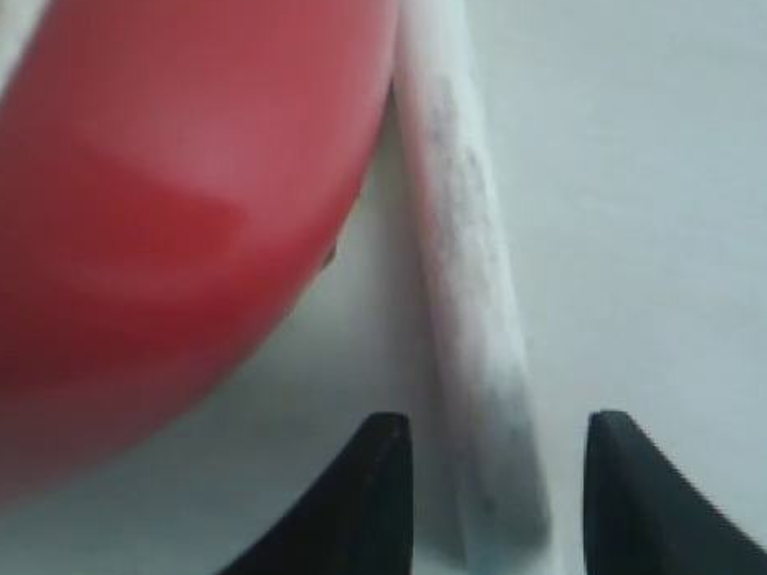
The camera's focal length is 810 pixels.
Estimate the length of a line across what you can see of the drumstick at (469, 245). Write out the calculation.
True size ≈ 1.5 cm
Edge pixels: (422, 254), (505, 240)
Size in pixels = √((505 − 422)² + (254 − 240)²) = 84 px
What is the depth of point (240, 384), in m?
0.141
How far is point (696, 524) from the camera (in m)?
0.085
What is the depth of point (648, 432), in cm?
13.8
